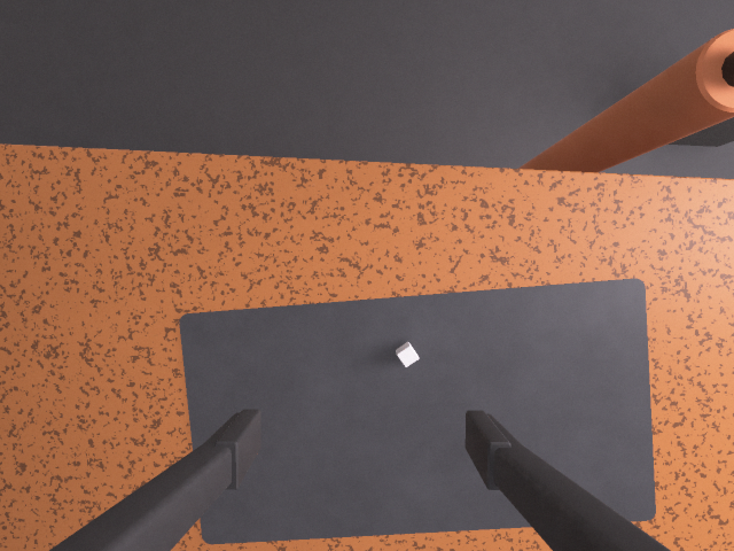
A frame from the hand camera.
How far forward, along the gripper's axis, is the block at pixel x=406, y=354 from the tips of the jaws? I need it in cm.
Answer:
23.0 centimetres.
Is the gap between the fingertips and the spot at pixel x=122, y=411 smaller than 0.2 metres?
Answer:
No.
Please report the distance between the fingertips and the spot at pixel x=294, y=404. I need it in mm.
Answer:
291 millimetres.
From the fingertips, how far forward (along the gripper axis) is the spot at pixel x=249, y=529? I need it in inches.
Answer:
10.1 inches.
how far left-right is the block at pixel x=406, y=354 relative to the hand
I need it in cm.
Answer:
4.9 centimetres right.
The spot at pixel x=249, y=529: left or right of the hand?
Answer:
Left.
